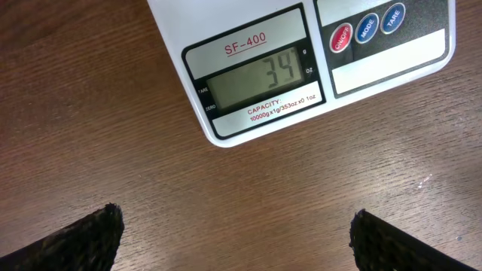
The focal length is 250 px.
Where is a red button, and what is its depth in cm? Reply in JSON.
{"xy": [342, 35], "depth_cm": 13.3}
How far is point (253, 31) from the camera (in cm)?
12.9
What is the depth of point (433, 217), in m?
0.182
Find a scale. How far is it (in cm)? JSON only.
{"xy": [280, 59], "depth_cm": 13.6}
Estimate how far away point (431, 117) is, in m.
0.165
